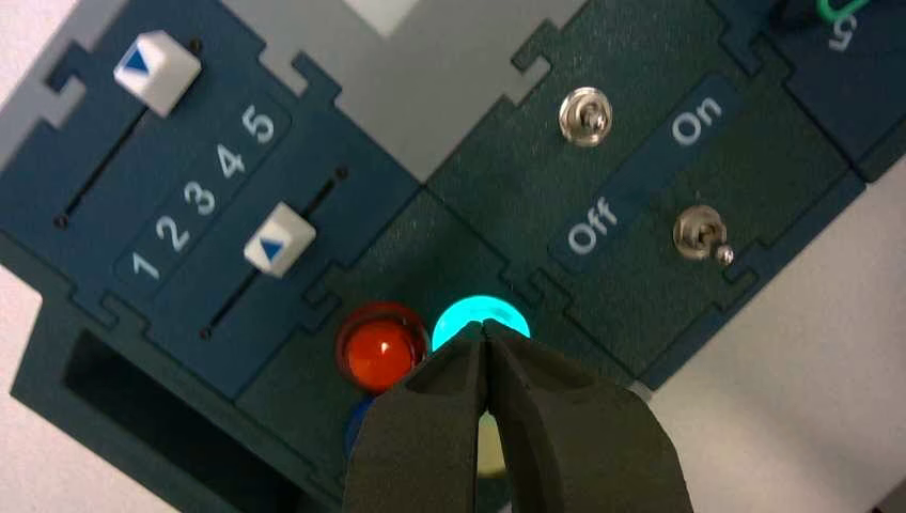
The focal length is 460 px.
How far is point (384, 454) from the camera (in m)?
0.071
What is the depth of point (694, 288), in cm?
15.6
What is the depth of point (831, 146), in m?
0.149
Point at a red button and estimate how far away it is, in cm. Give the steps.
Pixel: (381, 339)
Endpoints: (347, 376), (411, 312)
Size in the image = sqrt((411 - 347)**2 + (376 - 312)**2) = 91 px
True size ~ 2.9 cm
Depth = focal length * true size / size in the image = 460 * 2.9 / 91 = 14.7 cm
